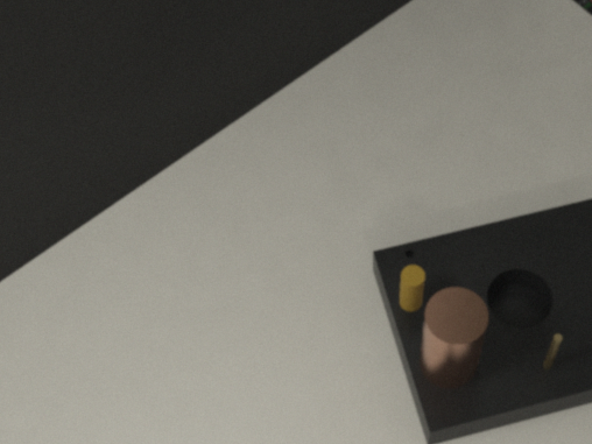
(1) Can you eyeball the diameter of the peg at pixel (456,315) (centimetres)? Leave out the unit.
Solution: 3.7
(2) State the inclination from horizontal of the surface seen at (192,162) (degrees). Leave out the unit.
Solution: 0
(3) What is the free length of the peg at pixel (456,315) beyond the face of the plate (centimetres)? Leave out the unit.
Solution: 6.9
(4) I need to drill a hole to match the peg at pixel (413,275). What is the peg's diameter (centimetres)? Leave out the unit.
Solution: 1.5
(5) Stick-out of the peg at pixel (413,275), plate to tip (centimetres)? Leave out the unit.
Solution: 3.7
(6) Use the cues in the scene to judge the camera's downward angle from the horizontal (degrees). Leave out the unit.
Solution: 60
